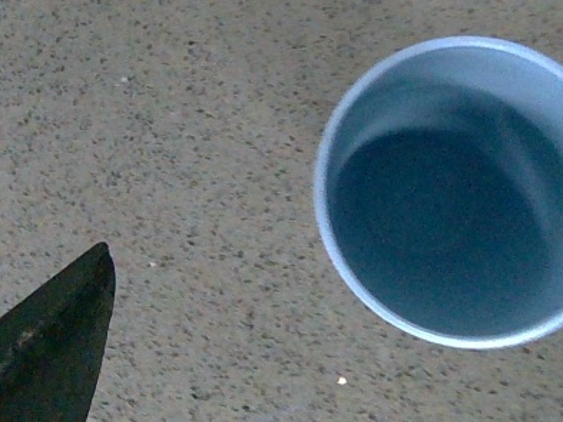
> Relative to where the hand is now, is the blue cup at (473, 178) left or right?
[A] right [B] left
[A] right
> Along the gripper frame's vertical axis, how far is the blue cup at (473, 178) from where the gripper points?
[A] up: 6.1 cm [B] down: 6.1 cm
[B] down: 6.1 cm
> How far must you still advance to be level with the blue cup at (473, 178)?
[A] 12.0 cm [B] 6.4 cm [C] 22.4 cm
[A] 12.0 cm
